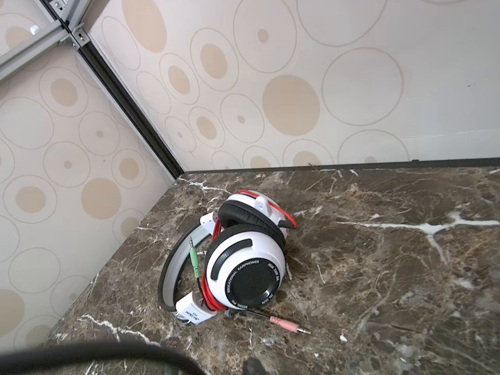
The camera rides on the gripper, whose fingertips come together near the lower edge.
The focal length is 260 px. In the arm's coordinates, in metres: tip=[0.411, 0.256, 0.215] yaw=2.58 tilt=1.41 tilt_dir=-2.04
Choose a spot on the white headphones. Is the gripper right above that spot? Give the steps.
White headphones: at (242, 271)
Going straight down, the gripper lands at: (208, 372)
Error right in the picture: about -0.028 m, ignoring height (the point only appears right of the landing spot because of the viewpoint)
Error up in the picture: about 0.156 m
Picture right, in the arm's axes = (cos(yaw), sin(yaw)) = (cos(2.58), sin(2.58)) = (-0.846, 0.533)
Picture up, in the arm's axes = (-sin(yaw), cos(yaw)) = (-0.533, -0.846)
Move = error right * picture right + error up * picture up = -0.028 * (-0.846, 0.533) + 0.156 * (-0.533, -0.846) = (-0.059, -0.147) m
Target = tip + move = (0.411, 0.256) + (-0.059, -0.147) = (0.352, 0.109) m
Distance to move = sqrt((-0.059)^2 + (-0.147)^2) = 0.158 m
Lined up (within 0.02 m)? 0.158 >= 0.02, so no
